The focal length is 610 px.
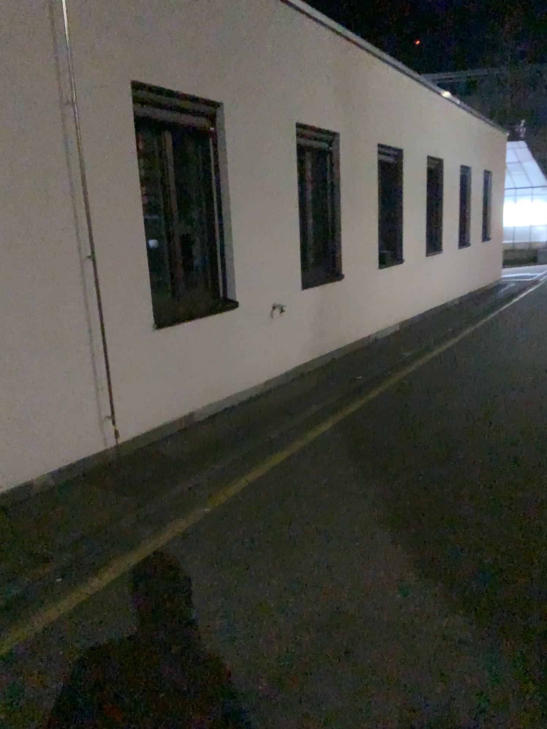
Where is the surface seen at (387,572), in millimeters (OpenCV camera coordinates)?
(528, 991, 2779)

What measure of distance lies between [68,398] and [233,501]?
4.11ft

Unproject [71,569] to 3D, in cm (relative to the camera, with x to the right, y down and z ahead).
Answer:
(-97, 103, 292)

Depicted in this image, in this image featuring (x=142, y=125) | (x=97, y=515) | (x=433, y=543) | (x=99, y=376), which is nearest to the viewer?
(x=433, y=543)

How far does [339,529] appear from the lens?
127 inches

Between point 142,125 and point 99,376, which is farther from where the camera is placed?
point 142,125

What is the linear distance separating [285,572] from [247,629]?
440mm

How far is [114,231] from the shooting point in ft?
13.6

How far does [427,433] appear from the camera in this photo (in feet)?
15.2

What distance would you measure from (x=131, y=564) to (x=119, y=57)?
10.6 ft

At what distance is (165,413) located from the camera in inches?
187

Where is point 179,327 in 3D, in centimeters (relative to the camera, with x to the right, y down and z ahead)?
(-74, -23, 485)

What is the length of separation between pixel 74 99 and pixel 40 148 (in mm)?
451

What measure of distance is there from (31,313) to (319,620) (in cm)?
238

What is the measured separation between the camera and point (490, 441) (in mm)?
4371

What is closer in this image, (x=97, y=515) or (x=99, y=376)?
(x=97, y=515)

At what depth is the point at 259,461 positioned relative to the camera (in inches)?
168

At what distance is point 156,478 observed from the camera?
3.97 metres

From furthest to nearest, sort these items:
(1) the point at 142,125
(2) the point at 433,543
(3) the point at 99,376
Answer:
(1) the point at 142,125 → (3) the point at 99,376 → (2) the point at 433,543

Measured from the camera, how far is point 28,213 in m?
3.50

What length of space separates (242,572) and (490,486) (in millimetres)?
1654

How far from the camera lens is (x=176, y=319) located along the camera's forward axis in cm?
488

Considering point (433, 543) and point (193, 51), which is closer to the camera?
point (433, 543)
